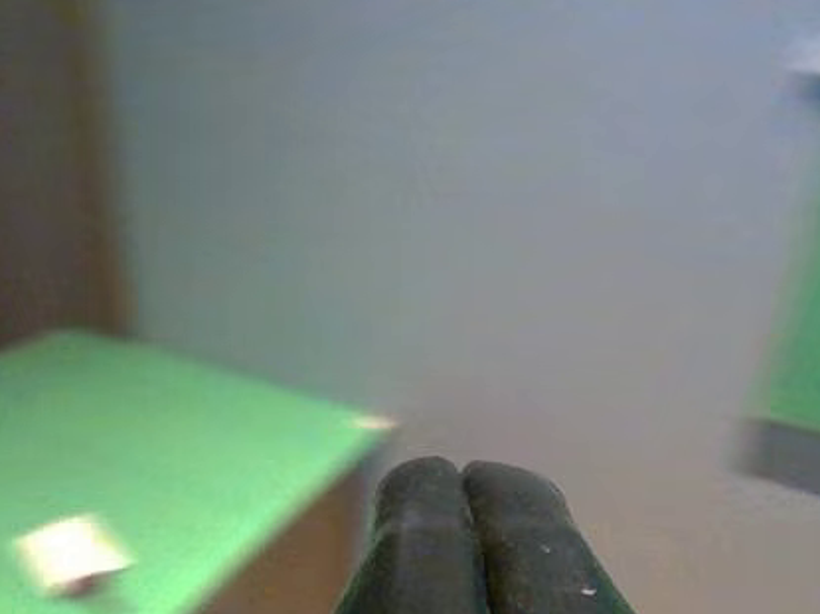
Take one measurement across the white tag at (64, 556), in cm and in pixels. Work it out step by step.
True size ≈ 6.1 cm
Opposite edges: (31, 574), (108, 535)
Size in pixels = √((108 − 31)² + (574 − 535)²) = 86 px
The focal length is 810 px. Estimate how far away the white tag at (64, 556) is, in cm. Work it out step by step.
Distance = focal length × true size / size in pixels = 810 × 6.1 / 86 = 57.5 cm
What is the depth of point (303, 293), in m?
0.789
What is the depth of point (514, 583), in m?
0.068
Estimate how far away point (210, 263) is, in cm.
82.1
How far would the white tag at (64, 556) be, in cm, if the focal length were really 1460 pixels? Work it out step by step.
Distance = focal length × true size / size in pixels = 1460 × 6.1 / 86 = 103.6 cm
